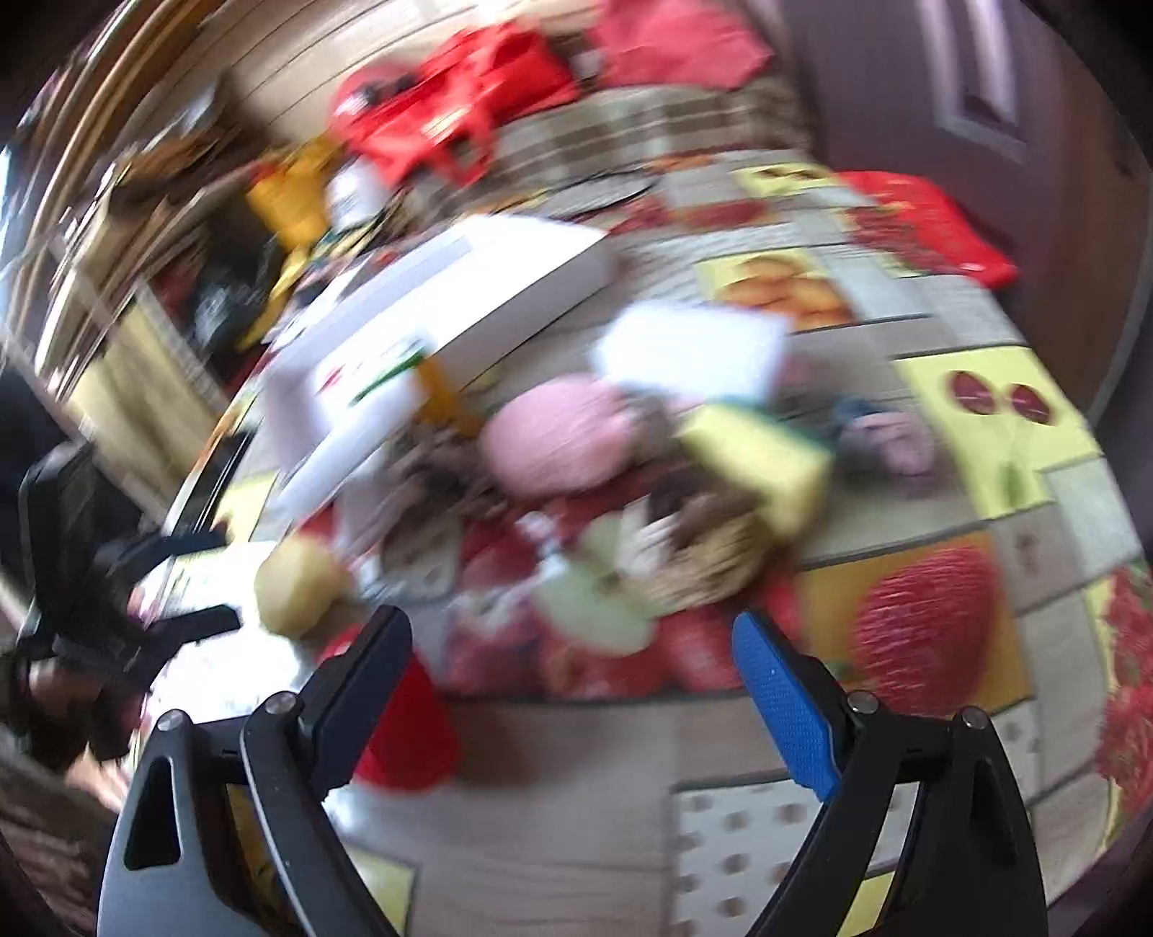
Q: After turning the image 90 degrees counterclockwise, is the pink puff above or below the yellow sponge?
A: below
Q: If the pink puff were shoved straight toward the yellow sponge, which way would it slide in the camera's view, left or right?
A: right
